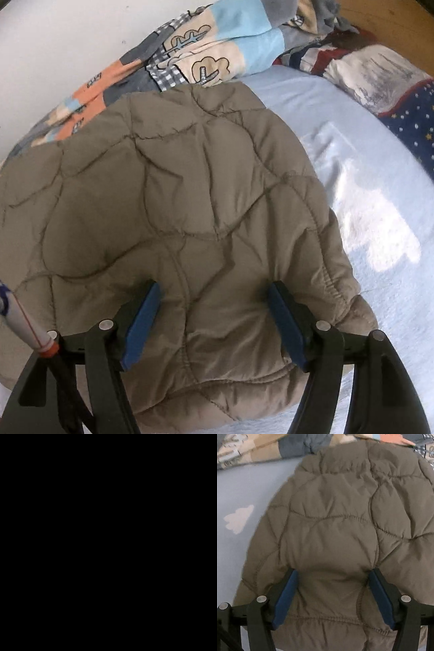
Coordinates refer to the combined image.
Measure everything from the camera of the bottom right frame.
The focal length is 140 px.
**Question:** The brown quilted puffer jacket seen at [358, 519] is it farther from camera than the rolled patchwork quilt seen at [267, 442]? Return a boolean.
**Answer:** false

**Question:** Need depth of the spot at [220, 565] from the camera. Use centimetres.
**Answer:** Approximately 19.9 centimetres.

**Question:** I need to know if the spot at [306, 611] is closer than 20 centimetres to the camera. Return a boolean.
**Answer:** true

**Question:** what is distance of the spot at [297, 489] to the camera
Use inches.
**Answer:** Looks like 6.8 inches.

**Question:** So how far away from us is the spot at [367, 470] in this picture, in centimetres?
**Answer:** Looks like 17.3 centimetres.

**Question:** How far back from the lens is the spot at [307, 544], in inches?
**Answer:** The camera is 5.0 inches from the spot at [307, 544].

